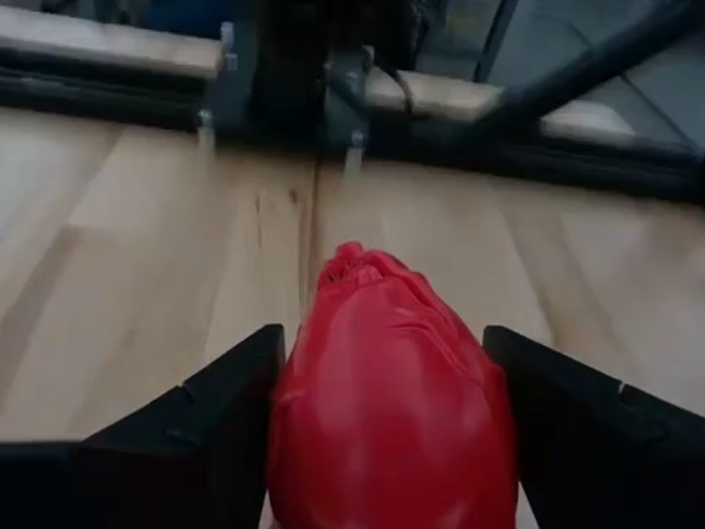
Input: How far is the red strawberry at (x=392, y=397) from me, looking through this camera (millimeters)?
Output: ~76 mm.
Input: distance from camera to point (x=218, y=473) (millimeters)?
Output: ~65 mm.
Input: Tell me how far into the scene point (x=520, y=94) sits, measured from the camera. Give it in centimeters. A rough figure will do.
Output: ~36 cm.
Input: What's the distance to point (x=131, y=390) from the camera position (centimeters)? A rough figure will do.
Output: ~20 cm.
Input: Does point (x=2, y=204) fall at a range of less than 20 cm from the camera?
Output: No.
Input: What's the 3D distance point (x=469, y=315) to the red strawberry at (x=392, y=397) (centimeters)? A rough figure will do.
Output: ~20 cm.
